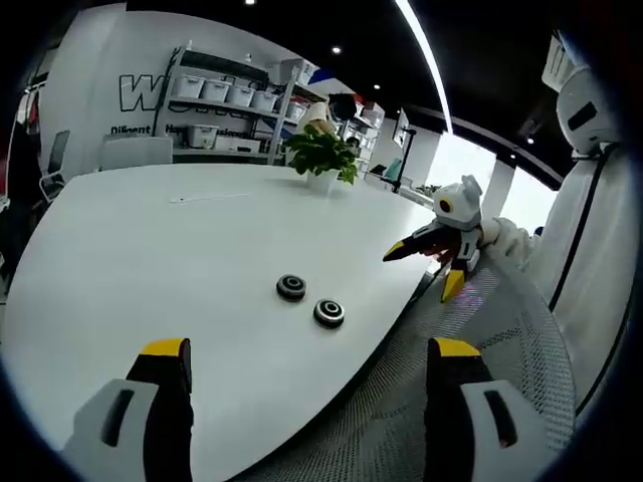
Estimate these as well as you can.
The green plant at (322, 153) sits 0.893 m from the camera.
The spot at (306, 408) sits 0.163 m from the camera.
The spot at (260, 417) sits 0.142 m from the camera.
The spot at (273, 87) sits 2.505 m from the camera.
